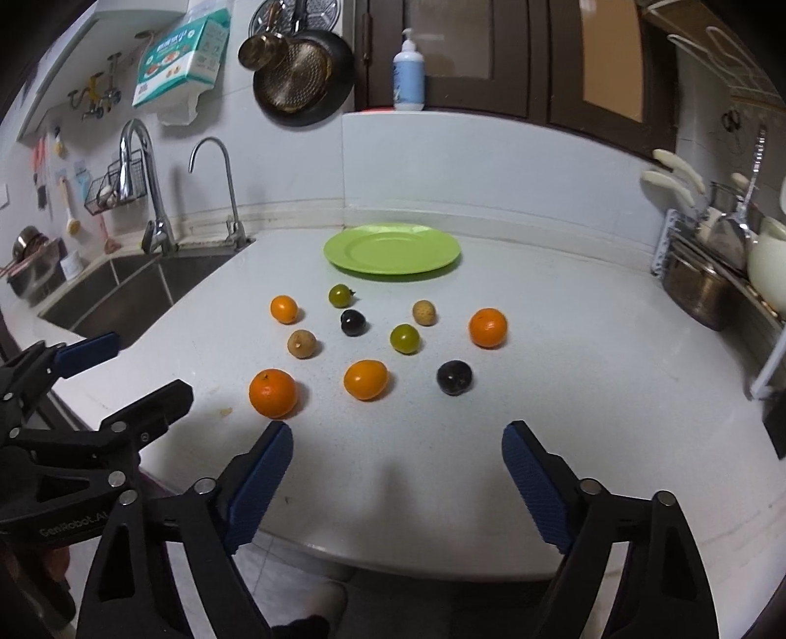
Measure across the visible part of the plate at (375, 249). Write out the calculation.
True size ≈ 22.1 cm
Opposite edges: (323, 249), (460, 249)
Size in the image = 460 - 323 = 137 px
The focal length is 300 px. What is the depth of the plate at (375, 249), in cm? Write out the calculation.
Distance from the camera = focal length · true size / size in the image = 300 · 22.1 / 137 = 48.4 cm
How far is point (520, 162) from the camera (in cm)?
47.5
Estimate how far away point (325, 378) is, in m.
0.27
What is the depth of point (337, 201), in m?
0.59
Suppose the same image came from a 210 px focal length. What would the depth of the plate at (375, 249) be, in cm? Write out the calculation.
Distance from the camera = focal length · true size / size in the image = 210 · 22.1 / 137 = 33.9 cm
